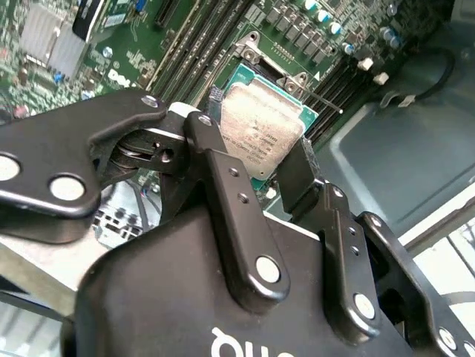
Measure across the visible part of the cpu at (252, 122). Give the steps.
Actual size ≈ 4.4 cm
Opposite edges: (221, 100), (290, 149)
Apparent size = √((290 − 221)² + (149 − 100)²) = 85 px
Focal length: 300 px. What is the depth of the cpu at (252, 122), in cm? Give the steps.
Depth = focal length × actual size ÷ apparent size = 300 × 4.4 ÷ 85 = 15.5 cm
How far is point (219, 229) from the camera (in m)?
0.07
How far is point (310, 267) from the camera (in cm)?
8.4
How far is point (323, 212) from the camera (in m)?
0.11
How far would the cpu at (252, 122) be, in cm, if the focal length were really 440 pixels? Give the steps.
Depth = focal length × actual size ÷ apparent size = 440 × 4.4 ÷ 85 = 22.8 cm
